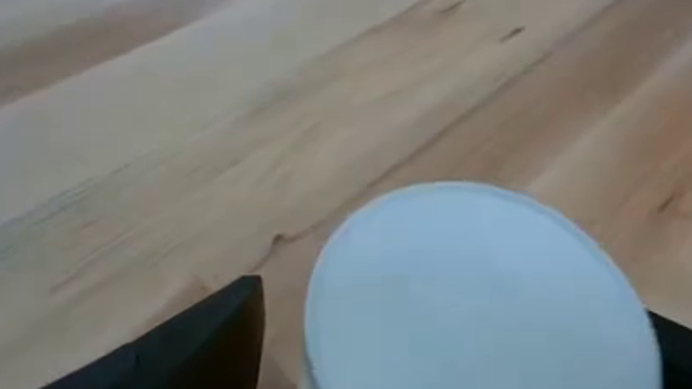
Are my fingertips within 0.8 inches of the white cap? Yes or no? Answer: No.
